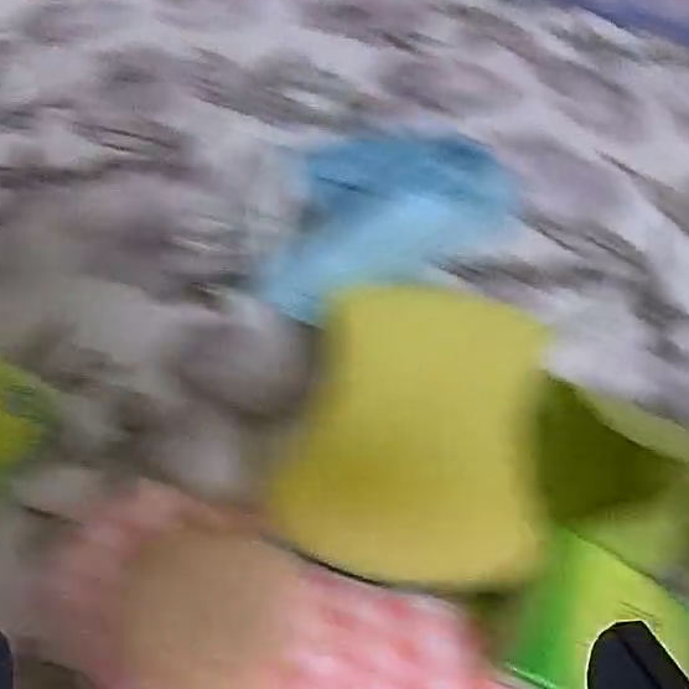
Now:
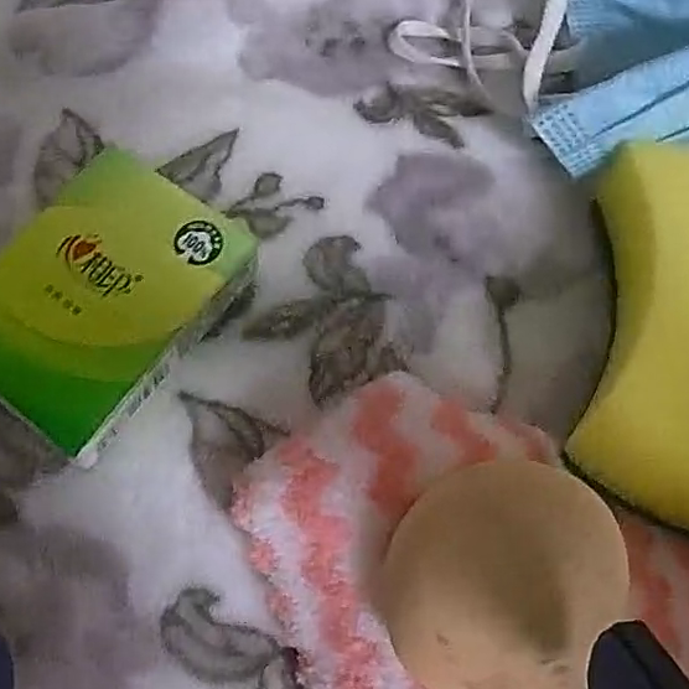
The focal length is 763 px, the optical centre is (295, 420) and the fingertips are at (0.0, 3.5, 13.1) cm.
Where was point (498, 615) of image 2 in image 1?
[186, 644]
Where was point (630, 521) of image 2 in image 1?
[328, 578]
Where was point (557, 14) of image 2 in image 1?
[298, 198]
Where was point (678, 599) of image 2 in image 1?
[374, 636]
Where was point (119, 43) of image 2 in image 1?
out of view
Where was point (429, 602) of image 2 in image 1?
[135, 627]
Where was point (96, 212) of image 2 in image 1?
out of view
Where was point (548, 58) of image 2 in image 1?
[290, 236]
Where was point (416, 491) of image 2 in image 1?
[148, 563]
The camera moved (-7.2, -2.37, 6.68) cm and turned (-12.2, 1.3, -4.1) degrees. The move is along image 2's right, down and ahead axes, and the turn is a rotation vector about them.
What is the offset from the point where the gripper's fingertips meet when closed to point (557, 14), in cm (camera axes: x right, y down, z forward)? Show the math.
In image 1: (298, 198)
Lens distortion: too large to triangulate
Depth ~ 17.3 cm
Right of the camera ~ 6.9 cm
Down from the camera ~ -10.8 cm
From the fingertips = (right, down, depth) - fingertips = (6.9, -10.8, 17.3) - (0.0, 3.5, 13.1) = (6.9, -14.3, 4.2) cm
If I closed now, would that point be between the fingertips? no
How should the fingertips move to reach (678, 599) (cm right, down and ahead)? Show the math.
In image 1: (374, 636)
Lens distortion: too large to triangulate
Depth ~ 15.2 cm
Right of the camera ~ 8.6 cm
Down from the camera ~ 4.0 cm
From the fingertips = (right, down, depth) - fingertips = (8.6, 4.0, 15.2) - (0.0, 3.5, 13.1) = (8.6, 0.5, 2.1) cm
If I closed now, would that point be between the fingertips? no
